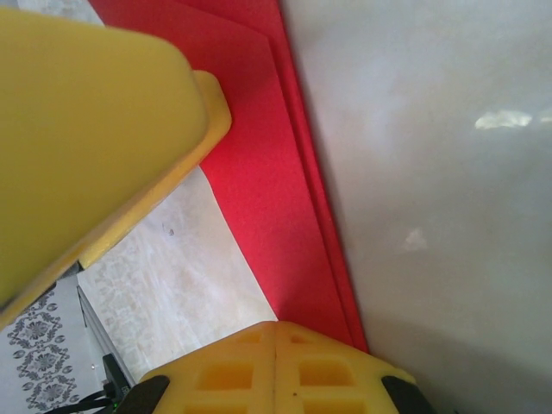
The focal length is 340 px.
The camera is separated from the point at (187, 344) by 6.7 inches.
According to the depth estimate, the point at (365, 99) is 2.5 inches from the camera.
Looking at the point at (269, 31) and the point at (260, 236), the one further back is the point at (260, 236).
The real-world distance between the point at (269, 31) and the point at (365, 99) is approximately 1.0 inches.
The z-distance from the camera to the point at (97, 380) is 23.3 inches.
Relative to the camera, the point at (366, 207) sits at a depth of 2.7 inches.
